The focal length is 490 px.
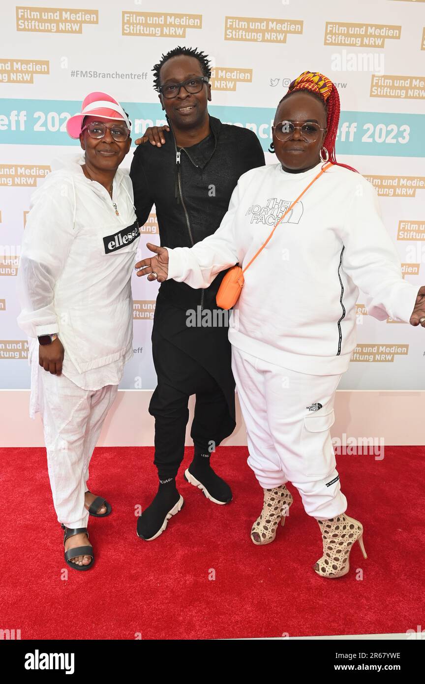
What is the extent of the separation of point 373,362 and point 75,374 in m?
1.97

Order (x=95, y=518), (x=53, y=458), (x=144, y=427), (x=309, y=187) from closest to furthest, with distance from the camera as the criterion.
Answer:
(x=309, y=187) < (x=53, y=458) < (x=95, y=518) < (x=144, y=427)

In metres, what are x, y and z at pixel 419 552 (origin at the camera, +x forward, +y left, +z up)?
(2.11, -0.89, -0.90)

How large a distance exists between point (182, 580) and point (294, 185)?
4.96 ft

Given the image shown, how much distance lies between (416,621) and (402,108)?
2511 mm

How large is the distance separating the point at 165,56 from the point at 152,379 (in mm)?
1771

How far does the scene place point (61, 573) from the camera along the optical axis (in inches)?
76.0

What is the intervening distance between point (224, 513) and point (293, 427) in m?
0.80

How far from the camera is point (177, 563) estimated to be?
1989mm

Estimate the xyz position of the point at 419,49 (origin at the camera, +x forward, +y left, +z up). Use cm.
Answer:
(265, -111, 157)

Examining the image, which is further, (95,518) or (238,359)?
(95,518)

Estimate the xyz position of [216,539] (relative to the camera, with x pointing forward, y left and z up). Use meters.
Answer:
(2.14, -0.02, -0.86)

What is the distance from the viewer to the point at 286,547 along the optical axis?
2.11 metres

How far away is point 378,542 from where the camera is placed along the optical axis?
2.16 meters

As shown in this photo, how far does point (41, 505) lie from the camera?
2346mm

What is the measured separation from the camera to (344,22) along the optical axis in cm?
257

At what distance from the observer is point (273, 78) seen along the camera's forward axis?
264 centimetres

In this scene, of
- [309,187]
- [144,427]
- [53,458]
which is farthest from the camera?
[144,427]

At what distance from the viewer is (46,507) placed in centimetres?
233

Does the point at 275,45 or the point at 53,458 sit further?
the point at 275,45

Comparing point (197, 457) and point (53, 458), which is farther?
point (197, 457)

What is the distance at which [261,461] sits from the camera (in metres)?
1.98

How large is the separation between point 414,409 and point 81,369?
81.8 inches
